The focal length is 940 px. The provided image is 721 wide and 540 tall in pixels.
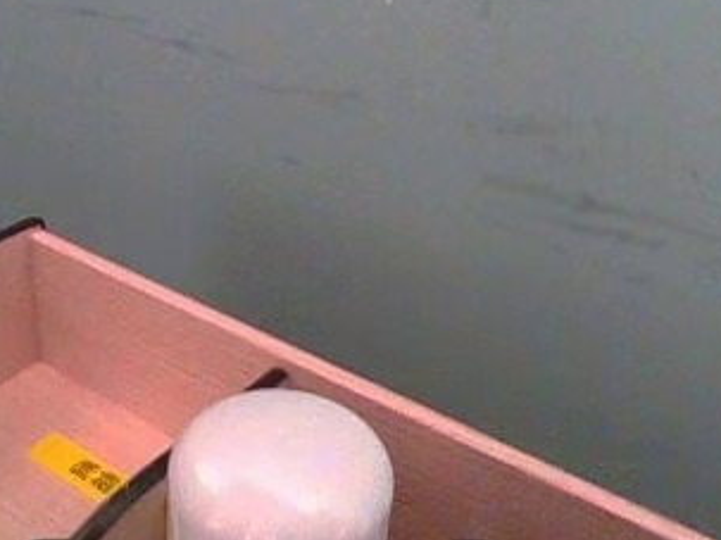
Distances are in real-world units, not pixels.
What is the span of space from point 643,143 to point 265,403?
6.85 inches

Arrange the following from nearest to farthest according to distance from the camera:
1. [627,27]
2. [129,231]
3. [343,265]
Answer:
[627,27] < [343,265] < [129,231]

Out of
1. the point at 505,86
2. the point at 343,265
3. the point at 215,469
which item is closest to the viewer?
the point at 215,469

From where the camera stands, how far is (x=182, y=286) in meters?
0.413

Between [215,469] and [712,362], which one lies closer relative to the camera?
[215,469]

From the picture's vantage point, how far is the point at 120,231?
420 mm

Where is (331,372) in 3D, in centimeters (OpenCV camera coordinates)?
(-0.8, 2.8, 25.7)

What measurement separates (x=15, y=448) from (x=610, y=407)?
7.77 inches

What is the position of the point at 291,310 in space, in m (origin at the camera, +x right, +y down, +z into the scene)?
(-0.029, 0.017, 0.386)

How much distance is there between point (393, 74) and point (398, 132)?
2.0cm

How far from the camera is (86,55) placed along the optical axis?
0.385 meters

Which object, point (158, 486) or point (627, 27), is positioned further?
point (627, 27)

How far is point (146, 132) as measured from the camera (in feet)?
1.265

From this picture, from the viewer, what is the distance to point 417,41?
0.308 meters

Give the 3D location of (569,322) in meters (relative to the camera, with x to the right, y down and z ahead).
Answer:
(0.068, 0.017, 0.323)

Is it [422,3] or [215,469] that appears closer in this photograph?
[215,469]

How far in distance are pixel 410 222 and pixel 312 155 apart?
4.4 cm

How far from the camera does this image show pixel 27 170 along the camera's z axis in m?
0.437

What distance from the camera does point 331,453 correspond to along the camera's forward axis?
0.146m

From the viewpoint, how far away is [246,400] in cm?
15.5

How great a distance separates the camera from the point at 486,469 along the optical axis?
0.239 m

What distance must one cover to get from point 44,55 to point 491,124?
207 mm

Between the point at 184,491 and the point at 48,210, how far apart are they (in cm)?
33.0
